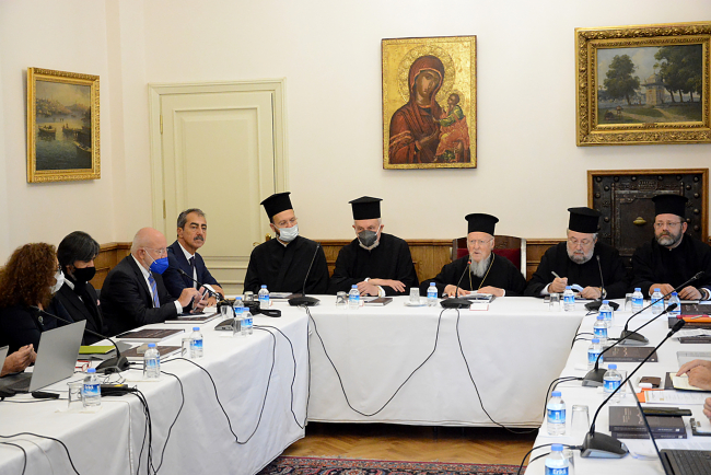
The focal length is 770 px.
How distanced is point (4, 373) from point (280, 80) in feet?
13.3

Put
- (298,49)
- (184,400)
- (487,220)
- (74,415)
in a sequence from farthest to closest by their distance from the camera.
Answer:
1. (298,49)
2. (487,220)
3. (184,400)
4. (74,415)

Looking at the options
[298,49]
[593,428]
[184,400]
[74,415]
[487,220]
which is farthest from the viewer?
[298,49]

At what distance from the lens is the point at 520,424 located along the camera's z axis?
4289 mm

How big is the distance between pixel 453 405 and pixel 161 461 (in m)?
2.02

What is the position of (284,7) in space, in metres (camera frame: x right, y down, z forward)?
(-0.59, -1.94, 6.46)

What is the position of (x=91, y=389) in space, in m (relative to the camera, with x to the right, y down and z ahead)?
(-0.86, 0.49, 2.50)

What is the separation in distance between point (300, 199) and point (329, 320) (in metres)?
2.22

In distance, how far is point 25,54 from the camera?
5461 millimetres

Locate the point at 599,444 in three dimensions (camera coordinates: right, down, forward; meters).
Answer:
(0.63, 0.54, 1.99)

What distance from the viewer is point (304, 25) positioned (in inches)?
253

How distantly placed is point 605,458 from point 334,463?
7.54 feet

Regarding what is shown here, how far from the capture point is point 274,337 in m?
3.93

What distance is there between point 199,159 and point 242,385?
3.58 metres

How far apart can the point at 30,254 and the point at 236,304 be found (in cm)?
135

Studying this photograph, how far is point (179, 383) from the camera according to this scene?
115 inches

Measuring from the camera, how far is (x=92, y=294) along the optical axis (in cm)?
399

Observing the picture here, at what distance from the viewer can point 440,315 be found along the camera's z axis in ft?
14.3

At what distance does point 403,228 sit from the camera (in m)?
6.39

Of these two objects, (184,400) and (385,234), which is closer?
(184,400)

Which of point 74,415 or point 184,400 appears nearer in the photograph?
point 74,415

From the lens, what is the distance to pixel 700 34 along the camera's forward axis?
5824mm
